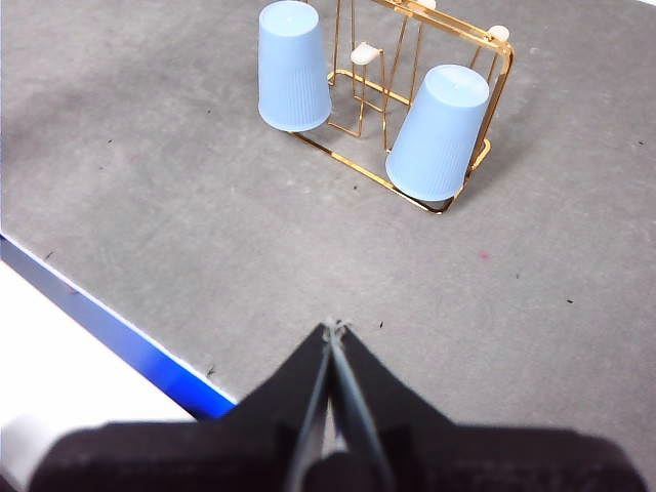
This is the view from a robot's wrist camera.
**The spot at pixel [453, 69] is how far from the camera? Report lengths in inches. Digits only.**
15.7

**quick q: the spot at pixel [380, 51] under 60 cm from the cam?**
yes

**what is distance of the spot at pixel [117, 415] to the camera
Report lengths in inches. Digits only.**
15.6

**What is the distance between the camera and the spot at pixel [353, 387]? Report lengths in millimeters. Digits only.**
92

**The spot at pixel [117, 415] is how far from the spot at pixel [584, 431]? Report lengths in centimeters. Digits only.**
39.7

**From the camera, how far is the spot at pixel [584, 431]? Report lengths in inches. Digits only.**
15.5

